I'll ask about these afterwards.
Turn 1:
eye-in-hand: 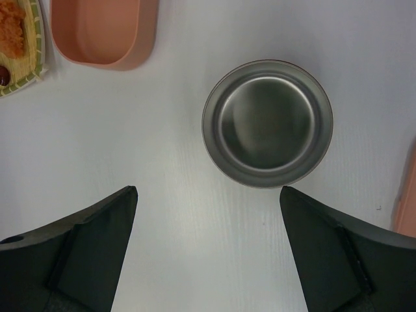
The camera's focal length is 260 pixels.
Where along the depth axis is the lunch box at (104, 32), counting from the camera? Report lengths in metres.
roughly 0.290 metres
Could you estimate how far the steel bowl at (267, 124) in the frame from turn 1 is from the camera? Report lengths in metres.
roughly 0.262 metres
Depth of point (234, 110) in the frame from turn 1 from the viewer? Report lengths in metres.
roughly 0.267 metres
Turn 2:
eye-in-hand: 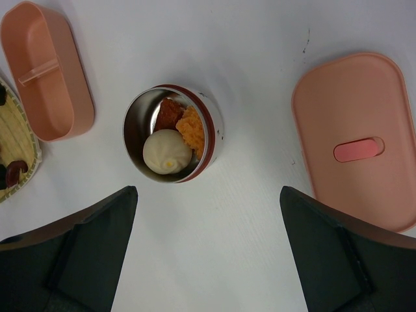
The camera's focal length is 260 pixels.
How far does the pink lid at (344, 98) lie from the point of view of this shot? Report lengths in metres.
roughly 0.256 metres
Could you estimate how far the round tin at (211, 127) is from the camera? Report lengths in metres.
roughly 0.278 metres
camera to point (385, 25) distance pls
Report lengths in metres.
roughly 0.235 metres
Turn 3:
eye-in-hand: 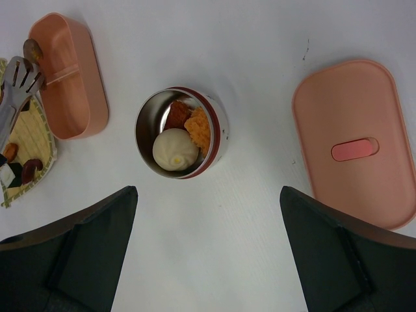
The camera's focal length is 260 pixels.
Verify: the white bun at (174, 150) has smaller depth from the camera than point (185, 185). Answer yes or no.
yes
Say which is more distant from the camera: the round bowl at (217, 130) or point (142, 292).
point (142, 292)
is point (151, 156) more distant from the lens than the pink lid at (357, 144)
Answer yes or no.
yes
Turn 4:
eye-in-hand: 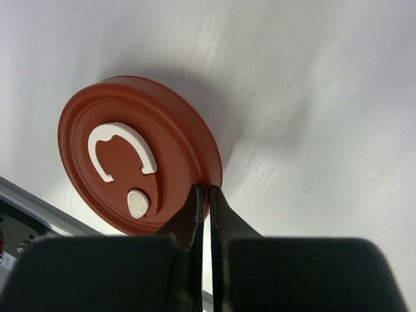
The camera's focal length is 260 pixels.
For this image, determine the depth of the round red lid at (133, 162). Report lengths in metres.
roughly 0.154 metres
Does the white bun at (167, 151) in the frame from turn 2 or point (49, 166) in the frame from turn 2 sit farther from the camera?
point (49, 166) in the frame from turn 2
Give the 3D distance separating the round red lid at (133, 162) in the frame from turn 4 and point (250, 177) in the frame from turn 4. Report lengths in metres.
roughly 0.086 metres
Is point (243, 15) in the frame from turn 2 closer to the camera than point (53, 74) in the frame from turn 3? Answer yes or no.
yes
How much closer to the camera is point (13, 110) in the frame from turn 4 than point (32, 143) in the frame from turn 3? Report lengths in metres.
0.273 metres
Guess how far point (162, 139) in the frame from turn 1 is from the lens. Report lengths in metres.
roughly 0.298 metres
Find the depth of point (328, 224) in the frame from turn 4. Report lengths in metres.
roughly 0.190 metres
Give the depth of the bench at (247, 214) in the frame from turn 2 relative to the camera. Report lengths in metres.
roughly 0.329 metres
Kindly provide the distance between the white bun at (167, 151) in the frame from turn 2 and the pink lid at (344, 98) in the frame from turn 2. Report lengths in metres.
roughly 0.195 metres
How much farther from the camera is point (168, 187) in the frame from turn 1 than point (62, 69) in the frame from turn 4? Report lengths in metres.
0.113 metres
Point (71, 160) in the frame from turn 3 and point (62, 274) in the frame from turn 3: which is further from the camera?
point (71, 160) in the frame from turn 3
